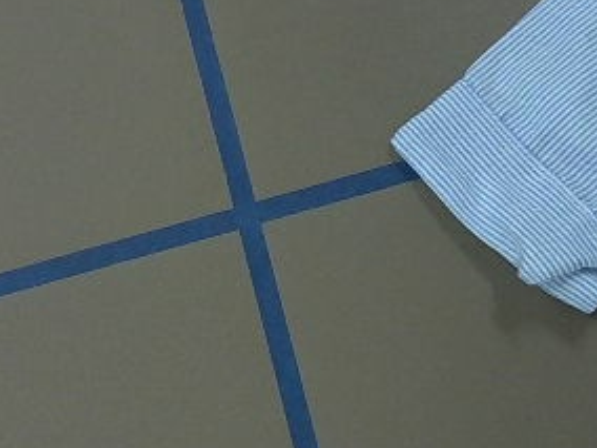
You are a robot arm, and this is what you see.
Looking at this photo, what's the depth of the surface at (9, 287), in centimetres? 43.8 cm.
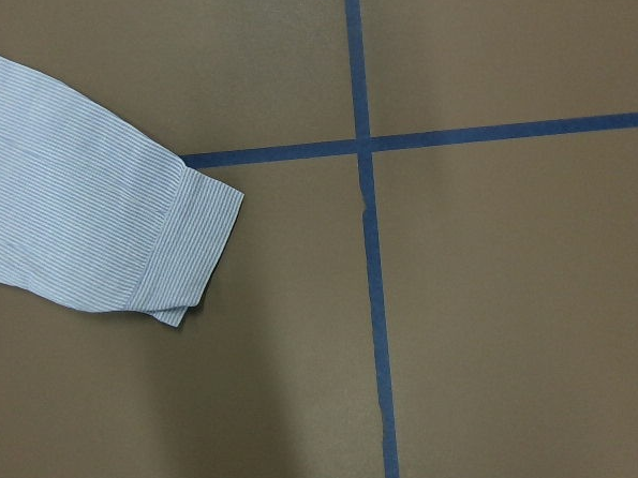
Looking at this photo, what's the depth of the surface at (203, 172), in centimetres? 34.2 cm.
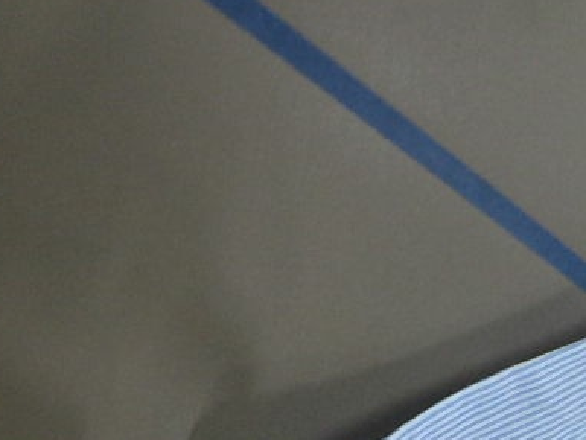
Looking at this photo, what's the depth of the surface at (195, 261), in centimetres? 19.2 cm.
